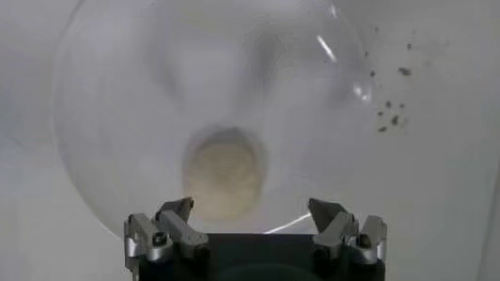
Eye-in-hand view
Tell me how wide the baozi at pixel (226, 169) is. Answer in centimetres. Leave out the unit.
8.3

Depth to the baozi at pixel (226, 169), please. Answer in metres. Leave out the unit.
0.328

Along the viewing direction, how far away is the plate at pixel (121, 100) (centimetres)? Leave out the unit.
30.6

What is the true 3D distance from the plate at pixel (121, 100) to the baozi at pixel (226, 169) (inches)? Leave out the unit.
5.0

